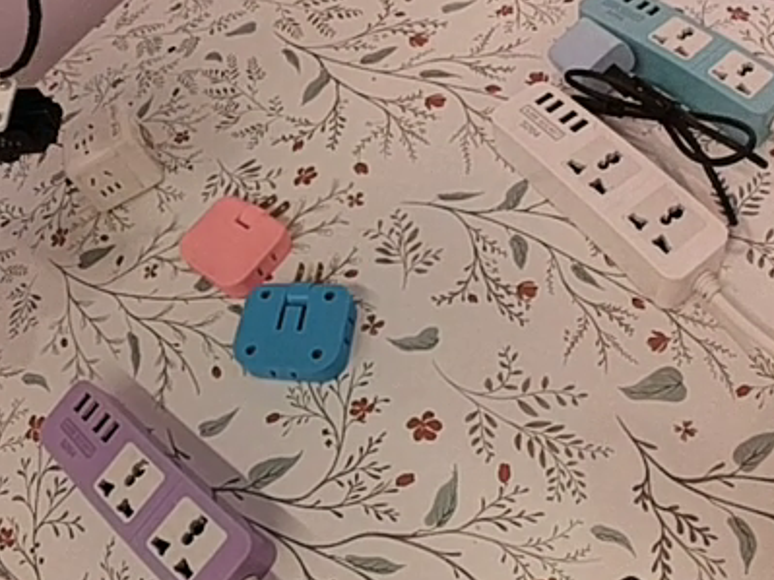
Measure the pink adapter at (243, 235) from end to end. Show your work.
Physical size ≈ 5.7 cm
Edges: (208, 281), (263, 210)
Apparent size = sqrt((263 - 208)^2 + (281 - 210)^2) = 90 px
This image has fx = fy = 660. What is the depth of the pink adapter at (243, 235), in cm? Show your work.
Depth = focal length * physical size / apparent size = 660 * 5.7 / 90 = 41.8 cm
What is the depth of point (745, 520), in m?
0.249
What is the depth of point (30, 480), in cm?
39.2
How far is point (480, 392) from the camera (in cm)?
32.9
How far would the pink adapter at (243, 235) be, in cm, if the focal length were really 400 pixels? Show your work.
Depth = focal length * physical size / apparent size = 400 * 5.7 / 90 = 25.3 cm
